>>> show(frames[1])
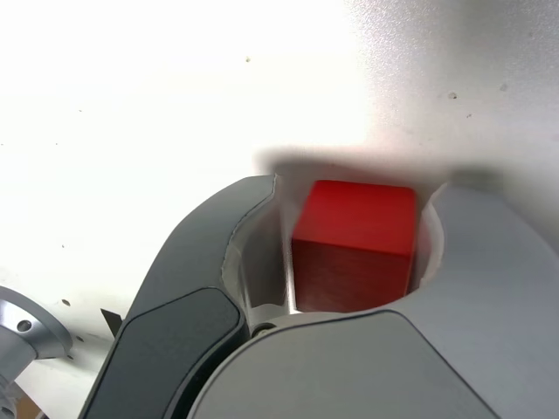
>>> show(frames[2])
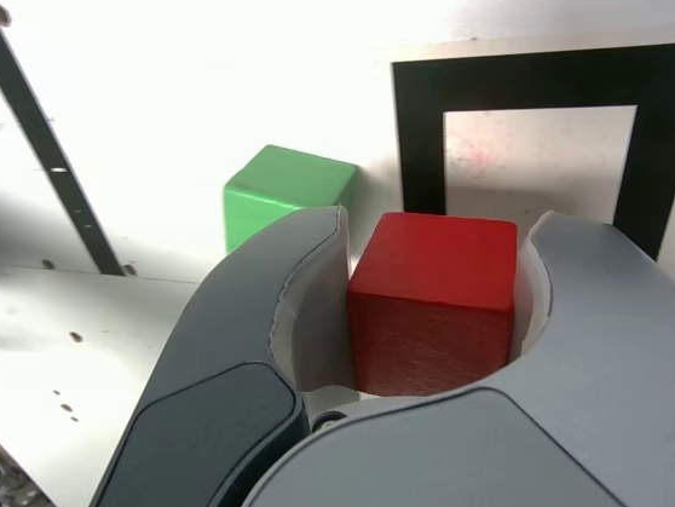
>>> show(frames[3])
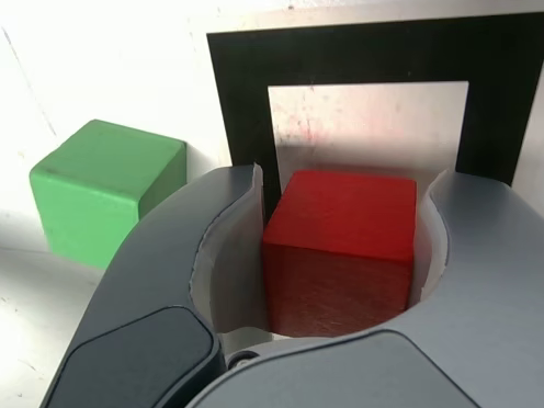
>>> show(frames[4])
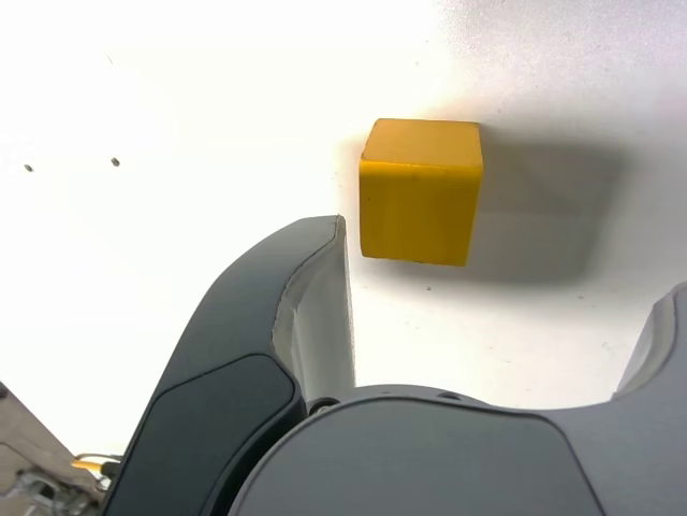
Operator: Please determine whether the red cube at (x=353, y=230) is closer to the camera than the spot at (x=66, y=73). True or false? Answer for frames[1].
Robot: True.
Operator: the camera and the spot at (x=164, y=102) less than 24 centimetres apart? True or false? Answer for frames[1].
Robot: True.
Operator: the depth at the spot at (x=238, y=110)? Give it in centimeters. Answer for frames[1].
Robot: Roughly 13.7 centimetres from the viewpoint.
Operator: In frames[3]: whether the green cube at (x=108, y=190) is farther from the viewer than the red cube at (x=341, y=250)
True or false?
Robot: True.
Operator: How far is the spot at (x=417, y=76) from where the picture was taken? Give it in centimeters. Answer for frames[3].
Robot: The depth is 13.0 centimetres.
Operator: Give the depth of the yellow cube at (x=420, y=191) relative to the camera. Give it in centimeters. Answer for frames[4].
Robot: About 14.1 centimetres.
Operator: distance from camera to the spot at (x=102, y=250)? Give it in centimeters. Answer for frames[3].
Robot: I'd say 15.1 centimetres.
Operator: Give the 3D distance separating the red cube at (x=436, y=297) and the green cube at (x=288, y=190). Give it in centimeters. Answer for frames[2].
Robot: I'd say 8.2 centimetres.
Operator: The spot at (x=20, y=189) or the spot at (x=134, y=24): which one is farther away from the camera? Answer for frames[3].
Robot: The spot at (x=20, y=189) is further away.
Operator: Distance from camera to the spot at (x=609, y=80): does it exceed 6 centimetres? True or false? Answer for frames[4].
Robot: True.
